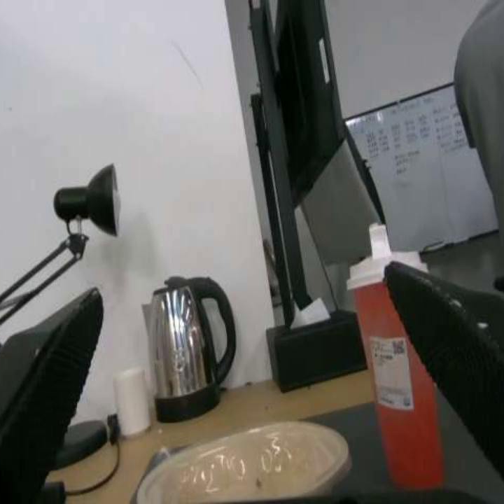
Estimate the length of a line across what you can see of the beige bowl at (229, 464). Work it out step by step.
Actual size ≈ 21.0 cm
Opposite edges: (151, 471), (349, 454)
Apparent size = √((349 - 151)² + (471 - 454)²) = 199 px
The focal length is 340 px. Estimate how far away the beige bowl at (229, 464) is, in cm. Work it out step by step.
Depth = focal length × actual size / apparent size = 340 × 21.0 / 199 = 35.9 cm
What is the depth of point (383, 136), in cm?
275.7
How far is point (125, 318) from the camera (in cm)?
93.0
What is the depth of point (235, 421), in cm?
67.3
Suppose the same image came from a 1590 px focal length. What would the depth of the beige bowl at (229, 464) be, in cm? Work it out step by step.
Depth = focal length × actual size / apparent size = 1590 × 21.0 / 199 = 167.8 cm
